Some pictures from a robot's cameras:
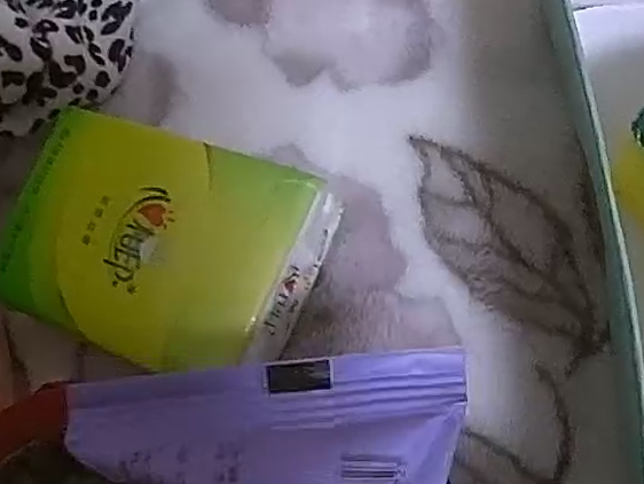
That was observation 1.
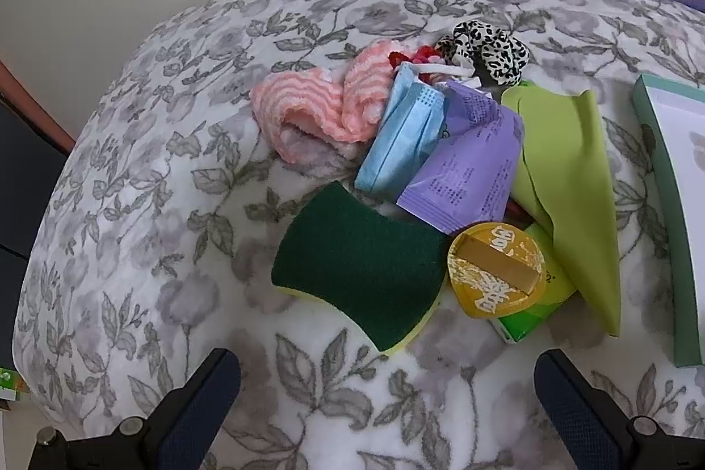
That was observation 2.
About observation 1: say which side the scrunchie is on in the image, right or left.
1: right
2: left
2
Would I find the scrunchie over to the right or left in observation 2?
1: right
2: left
1
